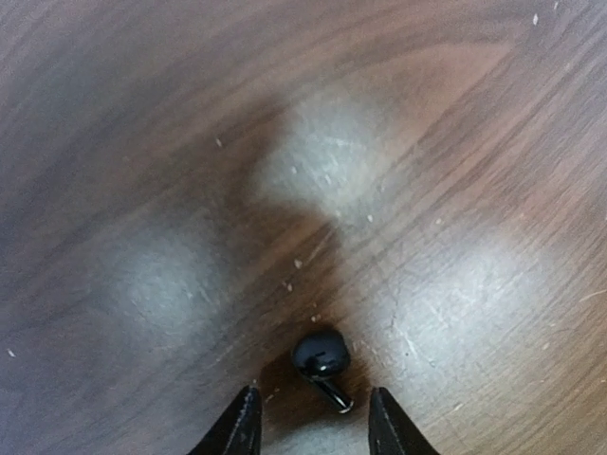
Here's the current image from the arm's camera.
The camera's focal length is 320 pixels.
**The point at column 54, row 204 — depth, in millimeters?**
Somewhere near 95 mm.

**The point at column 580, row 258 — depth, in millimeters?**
Somewhere near 98 mm.

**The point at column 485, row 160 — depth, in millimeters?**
Somewhere near 95 mm.

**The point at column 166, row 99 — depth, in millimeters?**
Somewhere near 94 mm.

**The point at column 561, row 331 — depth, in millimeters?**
Somewhere near 99 mm.

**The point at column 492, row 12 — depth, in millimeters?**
Somewhere near 92 mm.

